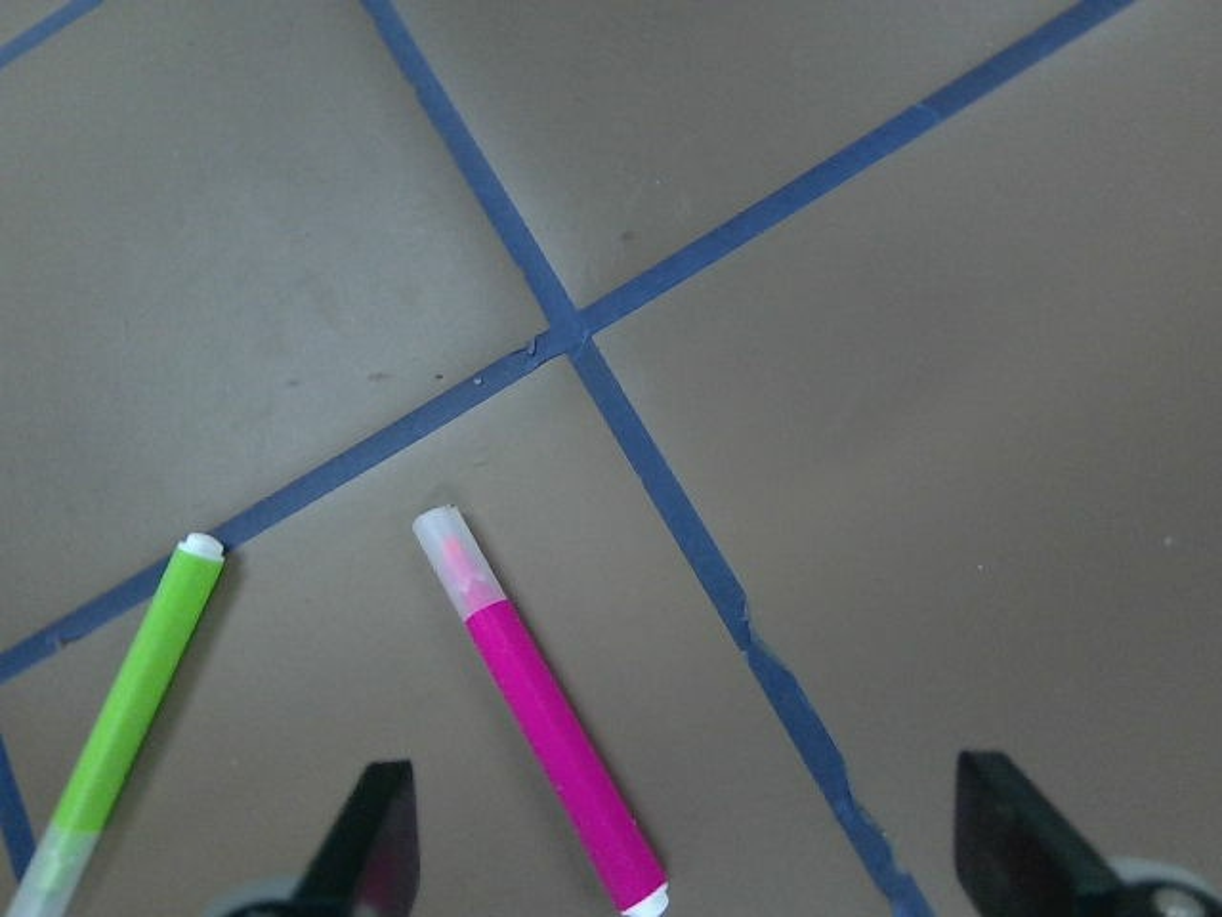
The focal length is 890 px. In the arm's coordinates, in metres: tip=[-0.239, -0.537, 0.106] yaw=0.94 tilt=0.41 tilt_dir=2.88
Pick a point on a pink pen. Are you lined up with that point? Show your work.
Pink pen: pixel (631, 870)
Going straight down, the gripper lands at: (713, 747)
Offset right in the image: about -0.024 m
Offset up in the image: about -0.032 m
Image right, in the arm's axes = (cos(yaw), sin(yaw)) = (cos(0.94), sin(0.94)) = (0.590, 0.808)
Image up, in the arm's axes = (-sin(yaw), cos(yaw)) = (-0.808, 0.590)
Move = offset right * image right + offset up * image up = -0.024 * (0.590, 0.808) + (-0.032) * (-0.808, 0.590) = (0.012, -0.038) m
New position = tip + move = (-0.239, -0.537) + (0.012, -0.038) = (-0.227, -0.575) m
Distance to move = sqrt(0.012^2 + (-0.038)^2) = 0.040 m
Lined up (within 0.02 m)? 0.040 >= 0.02, so no
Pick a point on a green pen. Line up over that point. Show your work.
Green pen: pixel (96, 784)
Going straight down, the gripper lands at: (713, 747)
Offset right in the image: about -0.192 m
Offset up in the image: about -0.009 m
Image right, in the arm's axes = (cos(yaw), sin(yaw)) = (cos(0.94), sin(0.94)) = (0.590, 0.808)
Image up, in the arm's axes = (-sin(yaw), cos(yaw)) = (-0.808, 0.590)
Move = offset right * image right + offset up * image up = -0.192 * (0.590, 0.808) + (-0.009) * (-0.808, 0.590) = (-0.106, -0.160) m
New position = tip + move = (-0.239, -0.537) + (-0.106, -0.160) = (-0.345, -0.697) m
Distance to move = sqrt((-0.106)^2 + (-0.160)^2) = 0.192 m
Already lined up (within 0.02 m)? 0.192 >= 0.02, so no
